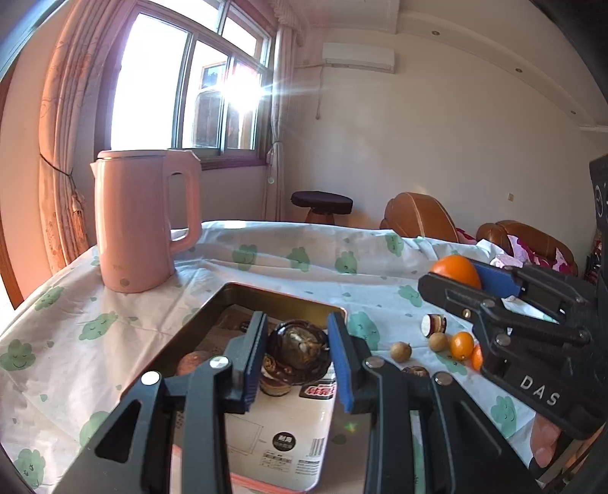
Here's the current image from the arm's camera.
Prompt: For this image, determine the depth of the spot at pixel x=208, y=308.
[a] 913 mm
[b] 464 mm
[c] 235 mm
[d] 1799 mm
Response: [c] 235 mm

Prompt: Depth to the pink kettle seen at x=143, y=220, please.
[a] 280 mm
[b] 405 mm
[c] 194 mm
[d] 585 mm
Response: [a] 280 mm

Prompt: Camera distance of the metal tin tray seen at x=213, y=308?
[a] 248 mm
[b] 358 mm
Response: [a] 248 mm

